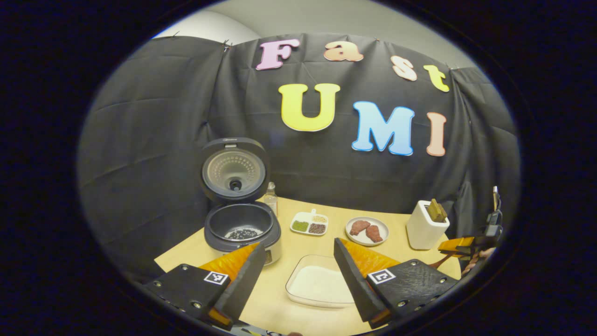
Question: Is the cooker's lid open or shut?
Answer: Open

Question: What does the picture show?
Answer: A fisheye view of gripper fingers over a light wooden table with an open cooker and several dishes, in front of a black curtain with colourful letters.

Question: nearer the camera? the cooker at (240,224) or the small divided dish at (309,223)
Answer: cooker

Question: What distance separates the spot at (378,126) from the camera? (in inches) Just the number.
Answer: 28.3

Question: What is the distance between the spot at (393,206) and the cooker at (240,224), measured point to point? (in inches) Just the number.
Answer: 35.1

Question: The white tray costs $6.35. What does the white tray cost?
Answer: $6.35

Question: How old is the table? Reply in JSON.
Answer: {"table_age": null, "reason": "can't tell from the photo"}

Question: So how far away from us is the spot at (274,73) in this picture? (in inches) Just the number.
Answer: 29.6

